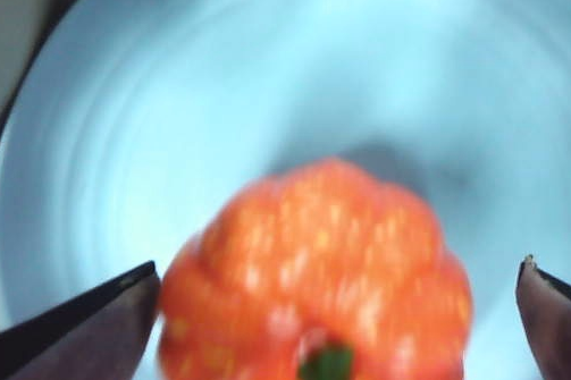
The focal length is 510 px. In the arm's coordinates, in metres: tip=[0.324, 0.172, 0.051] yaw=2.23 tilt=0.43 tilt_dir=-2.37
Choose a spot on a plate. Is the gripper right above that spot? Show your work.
Plate: at (426, 44)
Where the gripper would land: (340, 275)
Gap right in the image ≈ 0.026 m
Gap up in the image ≈ 0.071 m
Image right, in the arm's axes = (cos(yaw), sin(yaw)) = (cos(2.23), sin(2.23)) = (-0.612, 0.790)
Image up, in the arm's axes = (-sin(yaw), cos(yaw)) = (-0.790, -0.612)
Move = gap right × image right + gap up × image up = 0.026 × (-0.612, 0.790) + 0.071 × (-0.790, -0.612) = (-0.072, -0.023) m
New position = tip + move = (0.324, 0.172) + (-0.072, -0.023) = (0.252, 0.149) m
Length of the move = √((-0.072)² + (-0.023)²) = 0.076 m
Lined up (within 0.02 m)? 0.076 ≥ 0.02, so no
